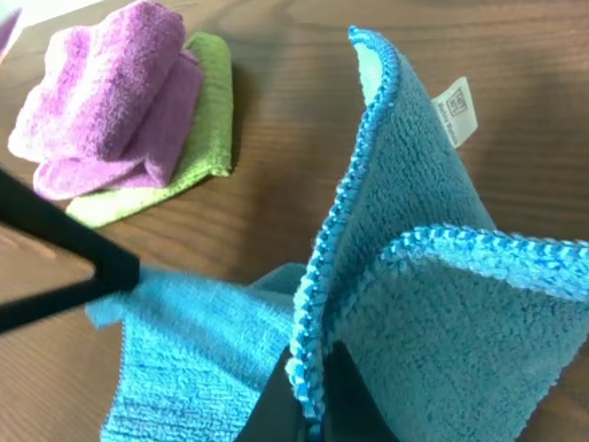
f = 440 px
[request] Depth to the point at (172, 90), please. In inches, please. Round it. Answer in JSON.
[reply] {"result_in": 12}
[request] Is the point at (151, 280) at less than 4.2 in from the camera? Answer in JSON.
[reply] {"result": false}
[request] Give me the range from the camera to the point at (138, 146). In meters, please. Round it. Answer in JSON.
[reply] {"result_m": 0.28}
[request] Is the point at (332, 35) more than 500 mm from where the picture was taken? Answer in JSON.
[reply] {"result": false}
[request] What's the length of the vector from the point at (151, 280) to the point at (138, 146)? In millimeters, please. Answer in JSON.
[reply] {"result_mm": 120}
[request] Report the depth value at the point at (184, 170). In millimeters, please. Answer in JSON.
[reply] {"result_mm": 311}
